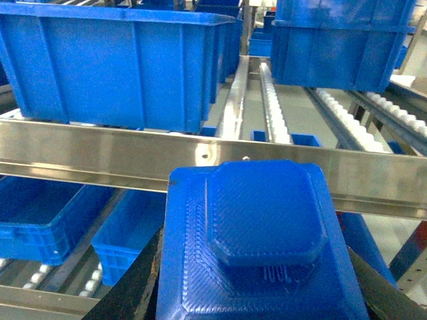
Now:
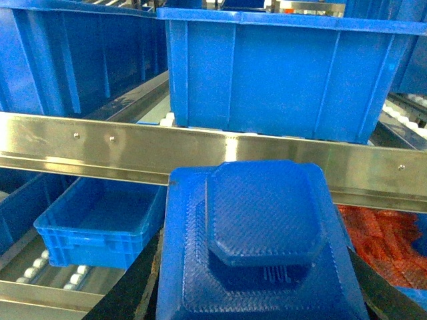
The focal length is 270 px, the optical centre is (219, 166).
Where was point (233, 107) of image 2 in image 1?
[63, 98]
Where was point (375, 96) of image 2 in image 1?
[190, 86]
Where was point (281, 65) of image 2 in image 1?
[93, 57]
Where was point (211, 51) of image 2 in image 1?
[26, 43]
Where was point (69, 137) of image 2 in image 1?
out of view
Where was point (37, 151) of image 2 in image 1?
out of view
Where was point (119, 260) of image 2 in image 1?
[33, 252]
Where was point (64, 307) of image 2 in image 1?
out of view
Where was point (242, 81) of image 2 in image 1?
[64, 73]
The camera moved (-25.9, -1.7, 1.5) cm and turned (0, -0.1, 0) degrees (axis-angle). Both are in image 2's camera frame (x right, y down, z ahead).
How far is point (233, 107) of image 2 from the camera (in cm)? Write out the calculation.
Match in image 1: (63, 98)
Lens distortion: small
With the camera's turn undone = (63, 98) rotated by (0, 0.1, 0) degrees = (64, 98)
Parallax in x = 64 - 233 = -169 px
Pixels from centre = 64 - 219 = -155 px
Depth = (focal length * move right - pixels from centre * move ahead) / parallax = (270 * (-25.9) - (-155) * 1.5) / (-169) = (-6993 - (-232.5)) / (-169) = -6760.5 / (-169) = 40.0 cm
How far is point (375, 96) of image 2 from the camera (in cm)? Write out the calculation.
Match in image 1: (190, 86)
Lens distortion: small
With the camera's turn undone = (190, 86) rotated by (0, 0.1, 0) degrees = (190, 86)
Parallax in x = 190 - 375 = -185 px
Pixels from centre = 190 - 219 = -29 px
Depth = (focal length * move right - pixels from centre * move ahead) / parallax = (270 * (-25.9) - (-29) * 1.5) / (-185) = (-6993 - (-43.5)) / (-185) = -6949.5 / (-185) = 37.6 cm
